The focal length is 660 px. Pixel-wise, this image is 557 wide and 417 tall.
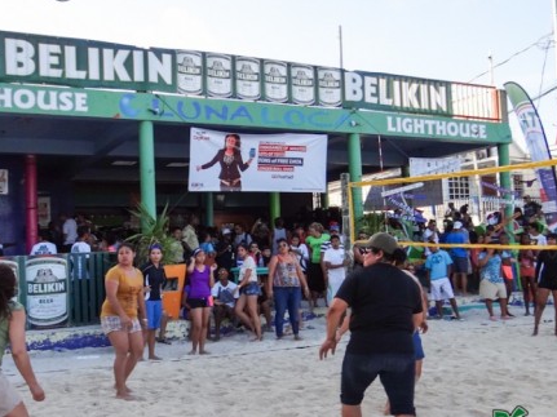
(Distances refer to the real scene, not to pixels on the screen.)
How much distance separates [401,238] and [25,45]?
758 centimetres

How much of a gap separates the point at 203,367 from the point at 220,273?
242 centimetres

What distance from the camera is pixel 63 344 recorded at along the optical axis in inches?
374

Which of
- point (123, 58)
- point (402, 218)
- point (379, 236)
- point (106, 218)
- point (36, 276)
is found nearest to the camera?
point (379, 236)

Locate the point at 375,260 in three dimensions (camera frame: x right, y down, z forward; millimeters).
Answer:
(610, 326, 4154)

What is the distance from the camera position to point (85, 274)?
1016 centimetres

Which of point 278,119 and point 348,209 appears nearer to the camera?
point 348,209

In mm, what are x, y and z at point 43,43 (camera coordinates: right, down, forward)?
(-3906, -2747, 10900)

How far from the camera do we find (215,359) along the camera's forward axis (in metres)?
8.42

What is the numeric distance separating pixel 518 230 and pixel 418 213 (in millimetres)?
2225

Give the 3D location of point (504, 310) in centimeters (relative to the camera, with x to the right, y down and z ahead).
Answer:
(399, 180, 1166)

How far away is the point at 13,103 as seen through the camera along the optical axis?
1054 centimetres

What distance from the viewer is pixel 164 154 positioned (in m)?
15.0

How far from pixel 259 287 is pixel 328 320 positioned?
599 centimetres

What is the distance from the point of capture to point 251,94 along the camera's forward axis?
494 inches

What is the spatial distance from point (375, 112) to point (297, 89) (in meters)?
1.88

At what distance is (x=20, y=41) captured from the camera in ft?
35.2

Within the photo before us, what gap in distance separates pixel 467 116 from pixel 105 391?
1109 centimetres

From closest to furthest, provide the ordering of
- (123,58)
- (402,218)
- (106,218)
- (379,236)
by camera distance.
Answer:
1. (379,236)
2. (123,58)
3. (402,218)
4. (106,218)

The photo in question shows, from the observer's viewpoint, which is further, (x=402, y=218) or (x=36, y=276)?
(x=402, y=218)

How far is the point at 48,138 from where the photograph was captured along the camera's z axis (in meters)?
14.0

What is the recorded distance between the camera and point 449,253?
13.0 meters

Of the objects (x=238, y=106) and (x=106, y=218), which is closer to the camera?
(x=238, y=106)
